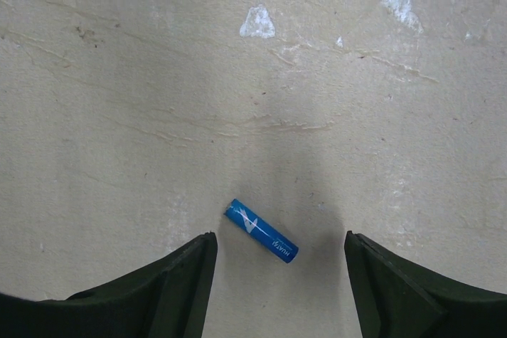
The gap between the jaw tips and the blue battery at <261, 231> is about 0.5 inches.
